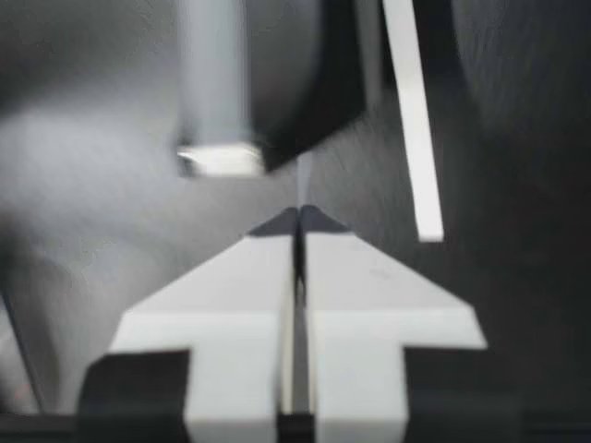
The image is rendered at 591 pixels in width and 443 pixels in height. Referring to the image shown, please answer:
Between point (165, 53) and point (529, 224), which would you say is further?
point (165, 53)

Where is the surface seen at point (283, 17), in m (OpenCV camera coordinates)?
(-0.003, -0.055, 0.152)

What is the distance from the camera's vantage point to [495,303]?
199 mm

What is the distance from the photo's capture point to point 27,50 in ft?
0.974

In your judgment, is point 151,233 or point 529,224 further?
point 151,233

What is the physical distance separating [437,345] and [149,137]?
22.8 cm

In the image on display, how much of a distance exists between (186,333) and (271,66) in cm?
10.4

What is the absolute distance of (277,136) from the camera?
151 mm

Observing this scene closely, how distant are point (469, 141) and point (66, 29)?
7.73 inches

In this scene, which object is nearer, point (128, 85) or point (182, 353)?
point (182, 353)

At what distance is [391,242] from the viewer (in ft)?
0.702

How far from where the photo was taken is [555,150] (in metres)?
0.171

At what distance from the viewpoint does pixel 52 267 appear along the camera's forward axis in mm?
351

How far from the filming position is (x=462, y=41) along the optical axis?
0.572 ft

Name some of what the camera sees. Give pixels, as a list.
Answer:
- thin tape strip (303,174)

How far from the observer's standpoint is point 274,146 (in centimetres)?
15.1

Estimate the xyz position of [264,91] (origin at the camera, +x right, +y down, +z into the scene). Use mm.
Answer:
(-7, -36, 152)

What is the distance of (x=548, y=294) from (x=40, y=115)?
0.854 ft
